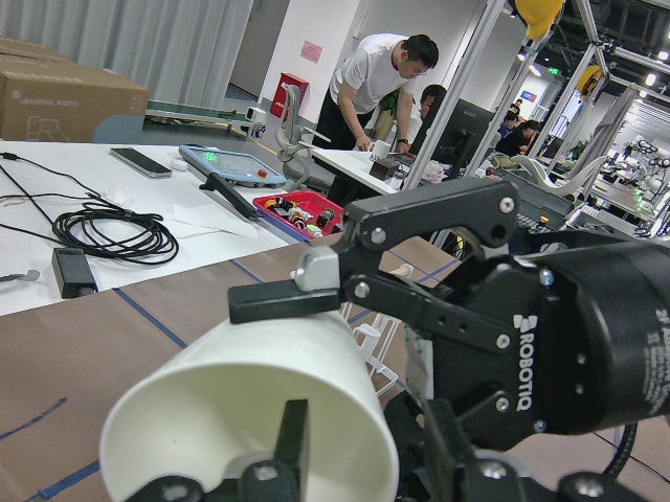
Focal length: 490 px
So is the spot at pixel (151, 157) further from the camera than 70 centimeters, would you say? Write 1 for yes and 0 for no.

1

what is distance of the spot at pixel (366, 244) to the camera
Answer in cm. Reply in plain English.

In this image, the depth of the spot at pixel (366, 244) is roughly 16.4 centimeters.

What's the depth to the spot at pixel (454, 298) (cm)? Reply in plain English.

In camera coordinates, the spot at pixel (454, 298) has a depth of 18.5 centimeters.

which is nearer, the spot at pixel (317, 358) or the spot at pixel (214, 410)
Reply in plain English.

Of the spot at pixel (214, 410) and the spot at pixel (317, 358), the one nearer the lens is the spot at pixel (317, 358).

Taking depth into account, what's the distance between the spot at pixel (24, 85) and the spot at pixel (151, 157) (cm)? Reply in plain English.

The spot at pixel (24, 85) and the spot at pixel (151, 157) are 154.2 centimeters apart.

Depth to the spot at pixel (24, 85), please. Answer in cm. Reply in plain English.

The depth of the spot at pixel (24, 85) is 239.8 centimeters.

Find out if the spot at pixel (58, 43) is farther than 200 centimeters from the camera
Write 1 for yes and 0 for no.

1

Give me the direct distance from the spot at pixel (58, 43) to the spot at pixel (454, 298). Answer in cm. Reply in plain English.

The distance from the spot at pixel (58, 43) to the spot at pixel (454, 298) is 394.3 centimeters.

